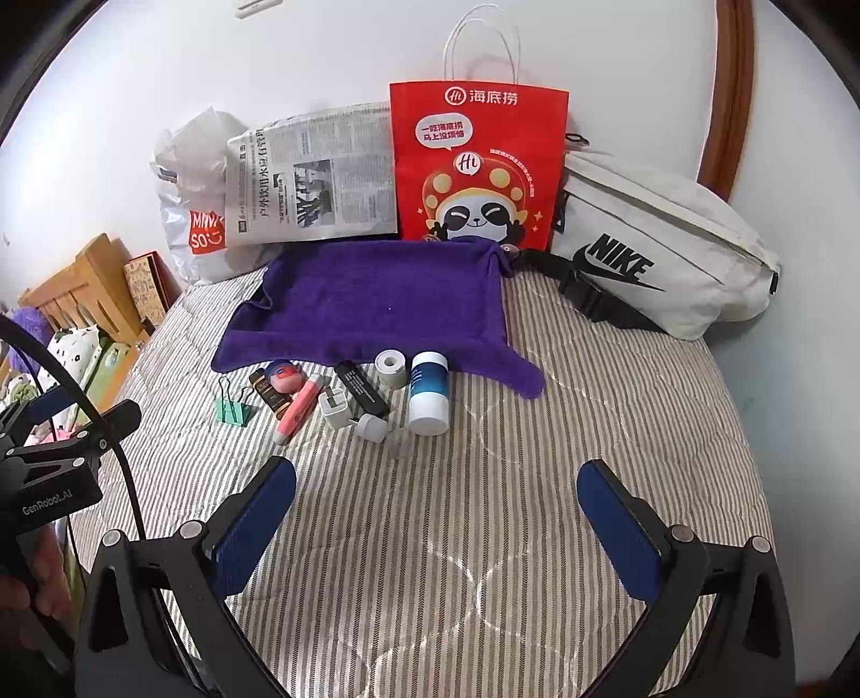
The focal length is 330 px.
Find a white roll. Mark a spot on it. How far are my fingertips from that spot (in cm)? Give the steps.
Where the fingertips would meet: pixel (438, 455), depth ~ 12.9 cm
White roll: pixel (389, 364), depth ~ 33.4 cm
Forward = object depth - fingertip depth = 33.4 - 12.9 = 20.5 cm
Right of the fingertips ~ -4.7 cm
Down from the fingertips ~ -3.6 cm
Distance = sqrt(forward**2 + right**2 + down**2) = sqrt(20.5**2 + (-4.7)**2 + (-3.6)**2) = 21.3 cm
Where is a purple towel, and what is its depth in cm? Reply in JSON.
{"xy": [327, 304], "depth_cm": 42.8}
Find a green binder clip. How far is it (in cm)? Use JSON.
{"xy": [234, 413], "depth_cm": 30.9}
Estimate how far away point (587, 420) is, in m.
0.305
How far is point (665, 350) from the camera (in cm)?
36.6
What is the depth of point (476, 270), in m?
0.457
